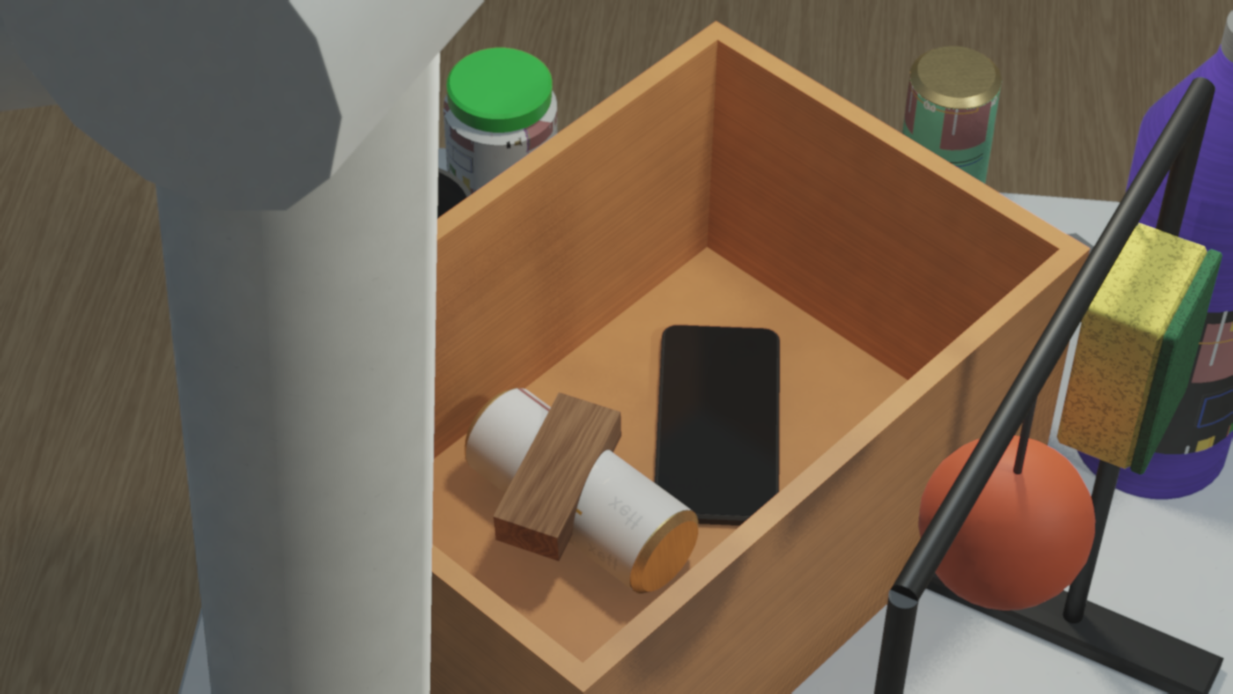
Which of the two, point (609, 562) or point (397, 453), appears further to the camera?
point (609, 562)

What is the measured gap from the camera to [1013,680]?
1309 mm

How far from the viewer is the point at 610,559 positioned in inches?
51.88

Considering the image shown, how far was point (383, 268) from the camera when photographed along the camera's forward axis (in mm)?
660

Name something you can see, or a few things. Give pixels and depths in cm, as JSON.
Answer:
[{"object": "block", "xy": [556, 476], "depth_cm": 132.8}, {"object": "sponge", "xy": [1138, 349], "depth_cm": 98.7}]

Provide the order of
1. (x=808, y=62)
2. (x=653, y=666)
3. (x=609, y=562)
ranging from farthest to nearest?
1. (x=808, y=62)
2. (x=609, y=562)
3. (x=653, y=666)

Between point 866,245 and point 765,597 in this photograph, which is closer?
point 765,597

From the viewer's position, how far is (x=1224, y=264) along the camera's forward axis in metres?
1.250

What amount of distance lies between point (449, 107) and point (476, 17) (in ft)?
4.301

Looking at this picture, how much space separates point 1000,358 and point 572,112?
142.4cm

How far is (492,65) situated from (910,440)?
38.5cm

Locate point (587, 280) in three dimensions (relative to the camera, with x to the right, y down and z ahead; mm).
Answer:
(-16, -38, 1428)

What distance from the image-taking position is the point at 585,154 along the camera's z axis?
135.2cm

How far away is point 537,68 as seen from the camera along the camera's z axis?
1469mm

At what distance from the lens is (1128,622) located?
132.0 cm

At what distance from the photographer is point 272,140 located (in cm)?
57.7

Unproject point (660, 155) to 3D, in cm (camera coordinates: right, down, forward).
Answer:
(2.5, -10.9, 141.4)

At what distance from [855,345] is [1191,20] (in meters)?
1.435
